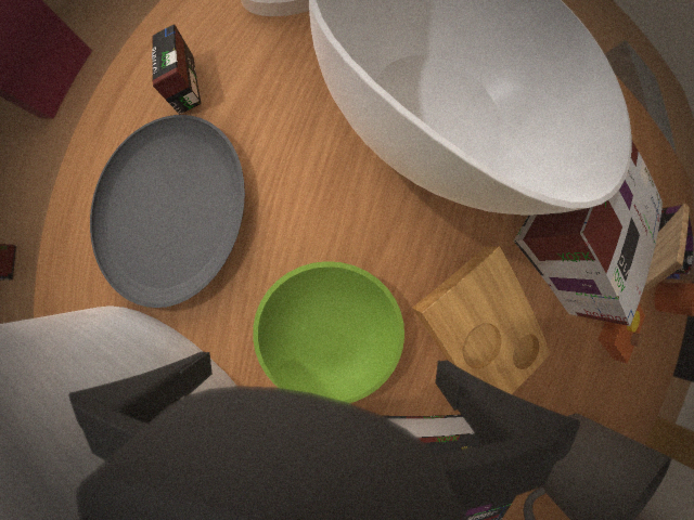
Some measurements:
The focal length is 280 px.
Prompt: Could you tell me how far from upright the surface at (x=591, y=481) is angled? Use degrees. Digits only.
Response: 2

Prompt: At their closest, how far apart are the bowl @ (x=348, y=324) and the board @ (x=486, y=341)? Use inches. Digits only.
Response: 0.5

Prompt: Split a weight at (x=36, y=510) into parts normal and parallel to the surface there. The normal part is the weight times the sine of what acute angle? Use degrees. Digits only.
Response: 1

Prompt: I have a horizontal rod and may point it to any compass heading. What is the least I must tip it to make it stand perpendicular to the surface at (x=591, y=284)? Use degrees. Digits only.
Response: 0

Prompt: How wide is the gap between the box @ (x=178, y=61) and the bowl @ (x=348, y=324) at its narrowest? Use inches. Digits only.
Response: 5.8

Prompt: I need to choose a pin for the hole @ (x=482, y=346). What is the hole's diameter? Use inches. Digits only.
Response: 1.2

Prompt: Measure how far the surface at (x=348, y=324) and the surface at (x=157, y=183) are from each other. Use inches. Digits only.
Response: 6.6

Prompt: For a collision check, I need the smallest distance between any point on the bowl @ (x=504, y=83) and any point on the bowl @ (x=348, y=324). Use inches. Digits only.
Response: 2.1

